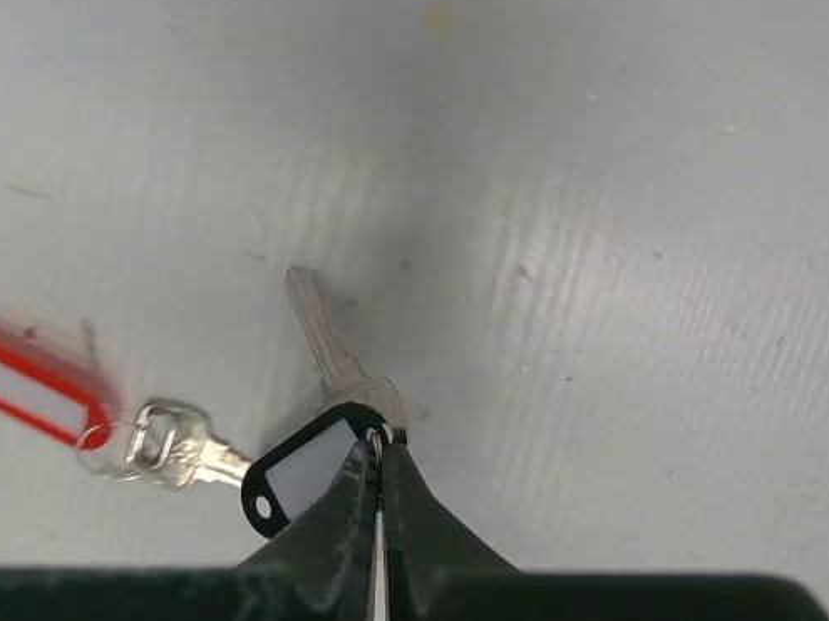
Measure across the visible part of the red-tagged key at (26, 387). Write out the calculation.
Real span ~ 2.1 cm
Opposite edges: (13, 415), (46, 349)
Span in pixels = sqrt((46 - 13)**2 + (415 - 349)**2) = 74 px
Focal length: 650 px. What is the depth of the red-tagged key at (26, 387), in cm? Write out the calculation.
Distance from the camera = focal length * real span / span in pixels = 650 * 2.1 / 74 = 18.4 cm
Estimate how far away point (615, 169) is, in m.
0.15
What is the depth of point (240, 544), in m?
0.19
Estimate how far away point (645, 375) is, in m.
0.17
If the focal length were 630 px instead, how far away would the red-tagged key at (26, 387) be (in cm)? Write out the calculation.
Distance from the camera = focal length * real span / span in pixels = 630 * 2.1 / 74 = 17.9 cm
